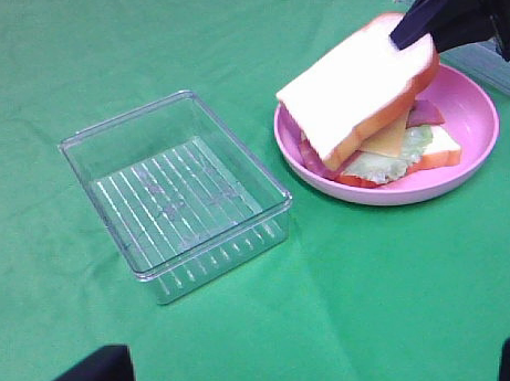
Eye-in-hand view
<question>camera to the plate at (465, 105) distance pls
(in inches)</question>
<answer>Close to 21.6 inches.</answer>
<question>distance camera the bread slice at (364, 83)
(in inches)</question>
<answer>The camera is 18.1 inches from the bread slice at (364, 83).</answer>
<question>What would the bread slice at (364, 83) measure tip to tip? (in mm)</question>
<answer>Roughly 127 millimetres at its longest.</answer>
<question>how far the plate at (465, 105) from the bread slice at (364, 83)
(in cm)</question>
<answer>14.0 centimetres</answer>
